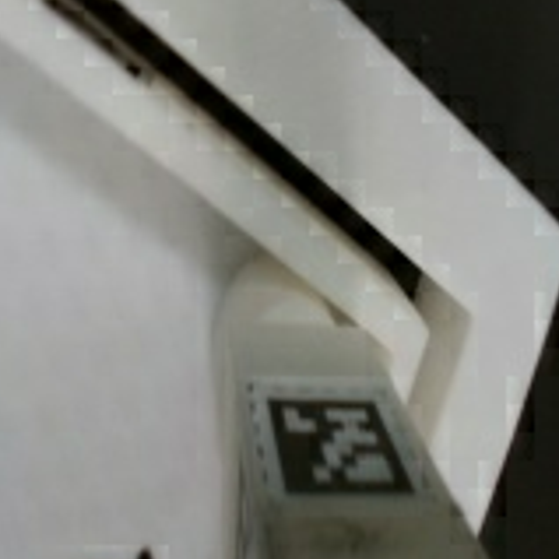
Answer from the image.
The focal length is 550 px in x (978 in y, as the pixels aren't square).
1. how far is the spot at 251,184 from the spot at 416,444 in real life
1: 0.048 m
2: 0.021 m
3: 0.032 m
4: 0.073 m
1: 0.048 m
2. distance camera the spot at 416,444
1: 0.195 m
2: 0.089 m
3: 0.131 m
2: 0.089 m
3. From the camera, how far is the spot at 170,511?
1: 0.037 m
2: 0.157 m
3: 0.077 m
2: 0.157 m
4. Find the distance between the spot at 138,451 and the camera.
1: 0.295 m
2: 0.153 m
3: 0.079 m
2: 0.153 m
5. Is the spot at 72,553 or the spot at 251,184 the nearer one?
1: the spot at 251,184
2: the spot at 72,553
1: the spot at 251,184
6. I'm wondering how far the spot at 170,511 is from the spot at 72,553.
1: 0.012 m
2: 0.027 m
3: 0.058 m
2: 0.027 m
